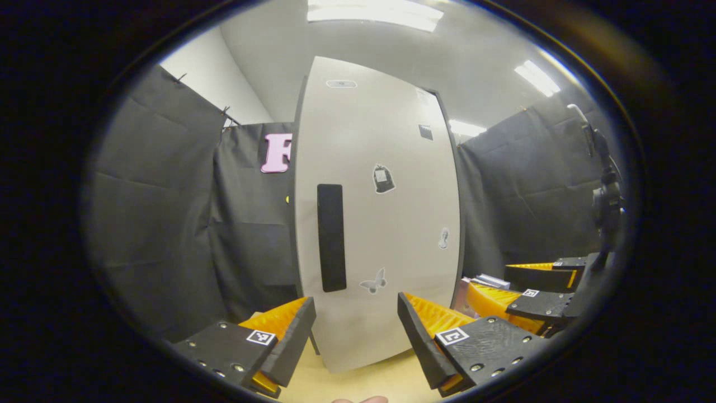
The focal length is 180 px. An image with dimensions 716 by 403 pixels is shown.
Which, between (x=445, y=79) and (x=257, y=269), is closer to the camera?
(x=257, y=269)

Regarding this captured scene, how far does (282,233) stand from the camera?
965 mm

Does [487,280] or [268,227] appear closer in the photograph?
[487,280]

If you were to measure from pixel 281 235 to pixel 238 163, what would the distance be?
623 millimetres

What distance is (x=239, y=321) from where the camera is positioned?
2.393ft

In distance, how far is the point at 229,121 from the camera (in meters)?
1.144

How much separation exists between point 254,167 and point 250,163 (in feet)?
0.145

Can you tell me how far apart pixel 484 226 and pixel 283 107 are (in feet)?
9.573

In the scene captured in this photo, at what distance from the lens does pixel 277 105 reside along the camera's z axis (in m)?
2.121

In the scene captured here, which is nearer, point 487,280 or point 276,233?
point 487,280

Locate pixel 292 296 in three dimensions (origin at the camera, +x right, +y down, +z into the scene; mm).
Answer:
(-377, 618, 878)

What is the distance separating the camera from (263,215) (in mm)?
955

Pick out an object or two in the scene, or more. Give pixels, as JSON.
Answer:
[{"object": "closed cabinet door", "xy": [385, 224]}, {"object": "pale wooden table", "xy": [363, 383]}, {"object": "butterfly sticker", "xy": [375, 284]}]

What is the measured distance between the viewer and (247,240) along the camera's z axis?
0.882 metres

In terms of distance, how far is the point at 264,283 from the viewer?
856 millimetres

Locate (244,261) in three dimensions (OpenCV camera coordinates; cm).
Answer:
(-65.3, 37.8, 84.7)

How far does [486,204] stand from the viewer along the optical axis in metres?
0.871

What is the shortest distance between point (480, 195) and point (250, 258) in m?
1.432
